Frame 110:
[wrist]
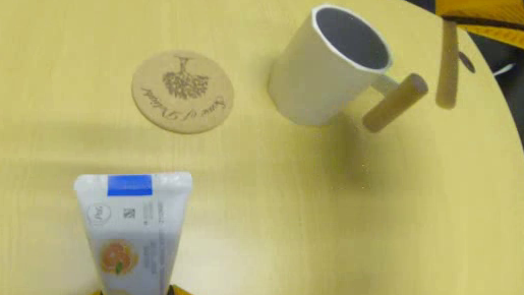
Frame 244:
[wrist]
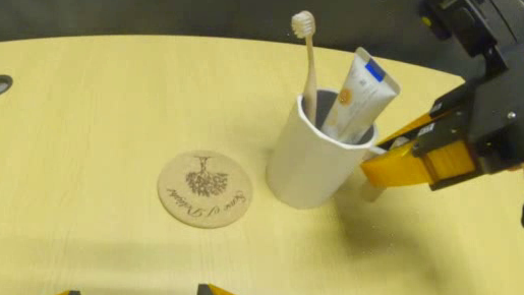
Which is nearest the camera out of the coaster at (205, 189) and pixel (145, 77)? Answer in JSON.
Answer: {"result": "coaster at (205, 189)"}
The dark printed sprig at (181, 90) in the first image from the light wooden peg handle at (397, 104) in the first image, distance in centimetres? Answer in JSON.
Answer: {"result_cm": 21.7}
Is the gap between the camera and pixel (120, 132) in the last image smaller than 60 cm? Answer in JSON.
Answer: {"result": true}
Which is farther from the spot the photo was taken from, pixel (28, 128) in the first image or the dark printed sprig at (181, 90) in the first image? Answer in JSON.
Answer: {"result": "dark printed sprig at (181, 90) in the first image"}
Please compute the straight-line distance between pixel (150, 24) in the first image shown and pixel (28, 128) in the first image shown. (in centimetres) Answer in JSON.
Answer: {"result_cm": 19.0}
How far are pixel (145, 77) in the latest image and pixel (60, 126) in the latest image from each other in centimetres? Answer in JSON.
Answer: {"result_cm": 15.4}
